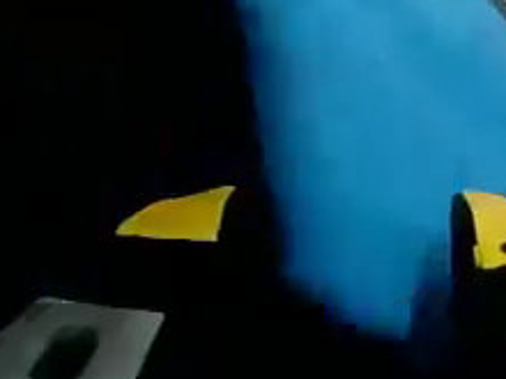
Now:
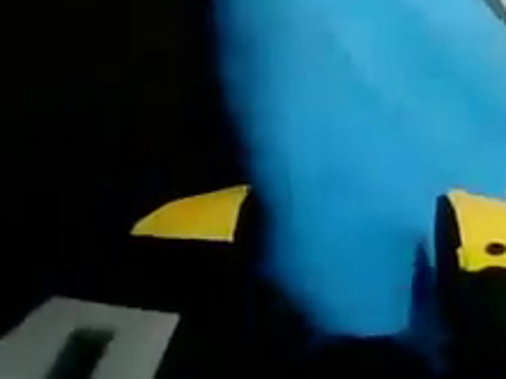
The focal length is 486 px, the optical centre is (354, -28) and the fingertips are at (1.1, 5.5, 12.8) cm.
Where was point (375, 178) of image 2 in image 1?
[386, 177]
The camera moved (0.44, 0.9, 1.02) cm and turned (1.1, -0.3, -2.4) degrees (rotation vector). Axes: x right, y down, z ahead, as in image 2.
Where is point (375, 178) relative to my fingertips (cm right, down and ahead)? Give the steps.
In image 1: (386, 177)
Lens distortion: too large to triangulate
Depth ≈ 11.9 cm
Right of the camera ≈ 0.5 cm
Down from the camera ≈ 5.4 cm
From the fingertips = (right, down, depth) − fingertips = (0.5, 5.4, 11.9) − (1.1, 5.5, 12.8) = (-0.6, -0.1, -0.9) cm
Is that point where the fingertips would close? yes
